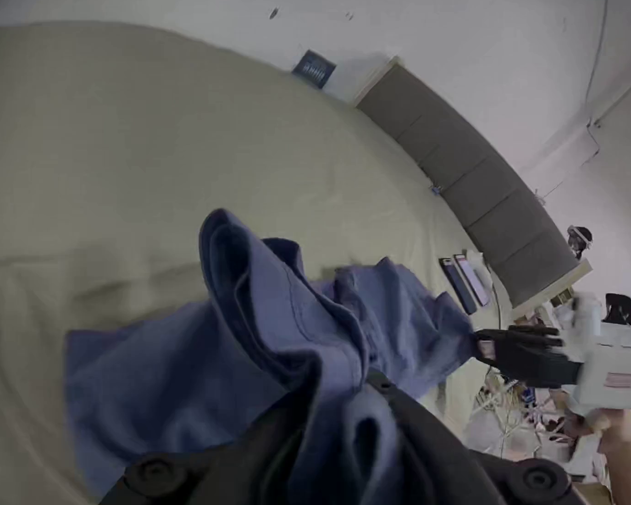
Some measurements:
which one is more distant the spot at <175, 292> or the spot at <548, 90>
spot at <548, 90>
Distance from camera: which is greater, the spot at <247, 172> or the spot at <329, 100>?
spot at <329, 100>
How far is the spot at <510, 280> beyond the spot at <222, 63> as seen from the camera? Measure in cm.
15.6
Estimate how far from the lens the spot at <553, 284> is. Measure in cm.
58.8
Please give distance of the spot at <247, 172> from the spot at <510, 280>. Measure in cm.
83.5
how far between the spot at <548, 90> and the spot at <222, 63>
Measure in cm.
308.8
